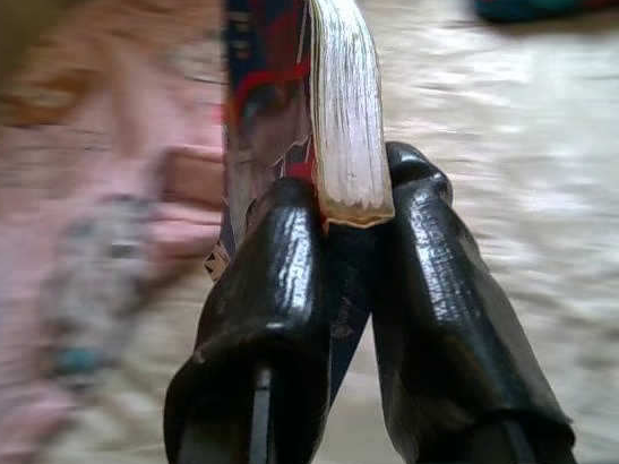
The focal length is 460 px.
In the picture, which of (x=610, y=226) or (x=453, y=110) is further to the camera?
(x=453, y=110)

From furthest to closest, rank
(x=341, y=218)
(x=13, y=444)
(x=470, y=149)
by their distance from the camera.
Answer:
(x=470, y=149) > (x=13, y=444) > (x=341, y=218)

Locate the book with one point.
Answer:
[307,97]

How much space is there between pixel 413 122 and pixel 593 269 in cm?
35.1

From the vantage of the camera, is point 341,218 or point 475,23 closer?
point 341,218

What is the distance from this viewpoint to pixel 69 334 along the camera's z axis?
1.385 feet

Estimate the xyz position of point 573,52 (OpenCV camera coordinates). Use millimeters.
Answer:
(503, -343, 845)

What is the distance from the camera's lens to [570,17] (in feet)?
3.063

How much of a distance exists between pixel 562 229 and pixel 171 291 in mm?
466

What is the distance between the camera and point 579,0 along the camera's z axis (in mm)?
896

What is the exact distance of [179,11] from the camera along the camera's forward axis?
3.367 ft

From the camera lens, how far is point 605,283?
47.6cm

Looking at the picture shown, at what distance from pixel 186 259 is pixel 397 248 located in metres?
0.478

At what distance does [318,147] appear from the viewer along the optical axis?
7.3 cm

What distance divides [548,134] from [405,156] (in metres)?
0.700

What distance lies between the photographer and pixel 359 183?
0.229 ft

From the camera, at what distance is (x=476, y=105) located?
745mm

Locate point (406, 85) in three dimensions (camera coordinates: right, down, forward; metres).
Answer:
(0.173, -0.262, 0.807)
